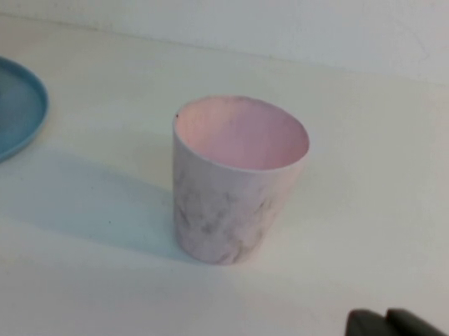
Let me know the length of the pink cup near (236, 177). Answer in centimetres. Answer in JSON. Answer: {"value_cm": 10.0}
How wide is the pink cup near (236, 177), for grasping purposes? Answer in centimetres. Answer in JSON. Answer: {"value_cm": 6.6}
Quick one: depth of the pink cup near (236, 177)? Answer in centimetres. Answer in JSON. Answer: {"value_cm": 25.3}
